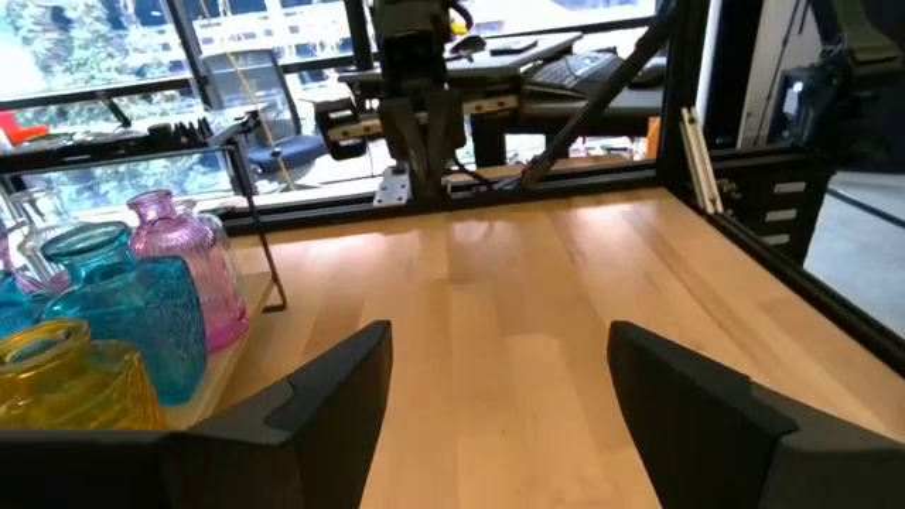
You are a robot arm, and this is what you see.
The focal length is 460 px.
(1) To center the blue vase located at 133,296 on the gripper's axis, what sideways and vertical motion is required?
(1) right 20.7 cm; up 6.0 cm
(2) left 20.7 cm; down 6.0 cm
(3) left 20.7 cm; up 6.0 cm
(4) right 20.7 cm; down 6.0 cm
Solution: (2) left 20.7 cm; down 6.0 cm
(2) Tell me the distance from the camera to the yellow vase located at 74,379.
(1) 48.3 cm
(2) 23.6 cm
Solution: (2) 23.6 cm
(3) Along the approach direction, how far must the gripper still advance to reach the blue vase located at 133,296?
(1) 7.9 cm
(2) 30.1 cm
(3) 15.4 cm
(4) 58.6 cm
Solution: (3) 15.4 cm
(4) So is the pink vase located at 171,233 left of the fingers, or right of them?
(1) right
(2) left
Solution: (2) left
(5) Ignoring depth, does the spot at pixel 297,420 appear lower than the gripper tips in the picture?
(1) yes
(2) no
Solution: (1) yes
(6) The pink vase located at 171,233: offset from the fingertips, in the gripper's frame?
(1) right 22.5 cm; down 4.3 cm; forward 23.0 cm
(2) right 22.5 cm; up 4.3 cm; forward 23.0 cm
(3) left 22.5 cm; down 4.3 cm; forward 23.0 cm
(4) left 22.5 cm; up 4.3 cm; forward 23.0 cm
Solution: (3) left 22.5 cm; down 4.3 cm; forward 23.0 cm
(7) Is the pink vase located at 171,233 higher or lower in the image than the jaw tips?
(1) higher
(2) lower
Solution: (1) higher
